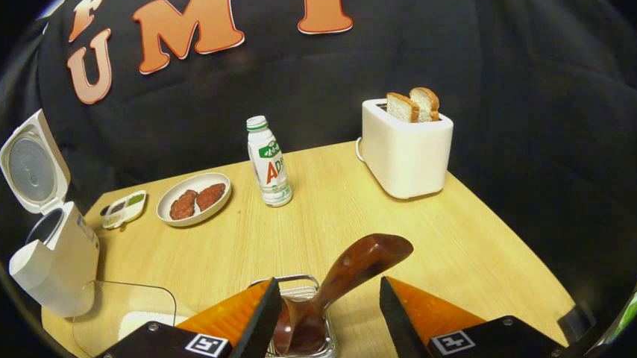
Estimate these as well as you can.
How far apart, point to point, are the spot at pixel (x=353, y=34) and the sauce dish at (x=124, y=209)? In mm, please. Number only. 879
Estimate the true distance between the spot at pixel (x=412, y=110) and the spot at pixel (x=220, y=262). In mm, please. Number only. 415
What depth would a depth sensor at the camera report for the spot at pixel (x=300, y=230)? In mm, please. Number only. 397
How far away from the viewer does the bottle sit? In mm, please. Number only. 412
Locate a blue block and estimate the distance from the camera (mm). no blue block visible
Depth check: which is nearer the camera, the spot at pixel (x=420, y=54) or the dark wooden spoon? dark wooden spoon
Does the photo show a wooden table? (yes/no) yes
